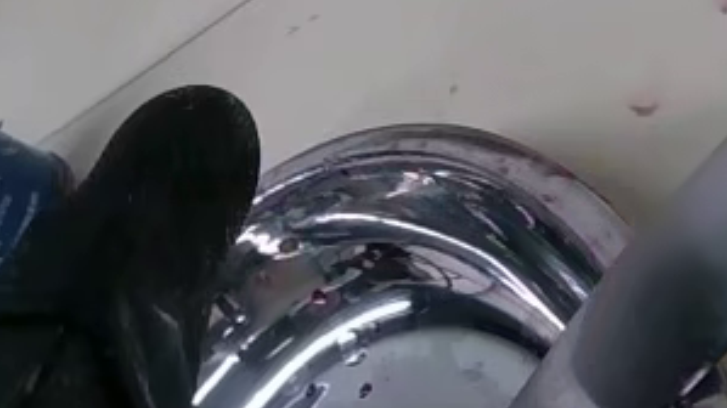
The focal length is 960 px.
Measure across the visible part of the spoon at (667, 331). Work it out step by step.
True size ≈ 1.2 cm
Endpoints: (603, 279), (708, 365)
Size in pixels = √((708 - 603)² + (365 - 279)²) = 136 px
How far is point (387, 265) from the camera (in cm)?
14.4
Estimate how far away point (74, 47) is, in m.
0.33
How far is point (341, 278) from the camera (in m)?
0.15
